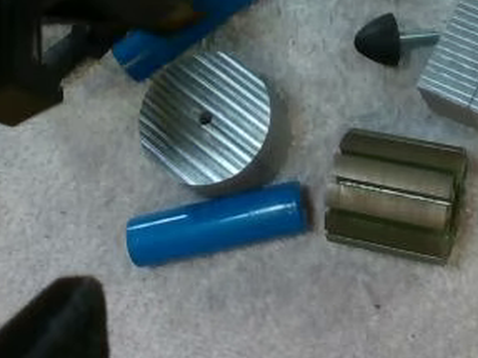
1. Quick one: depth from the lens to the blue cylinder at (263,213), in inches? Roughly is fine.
14
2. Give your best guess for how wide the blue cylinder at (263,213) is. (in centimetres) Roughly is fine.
2
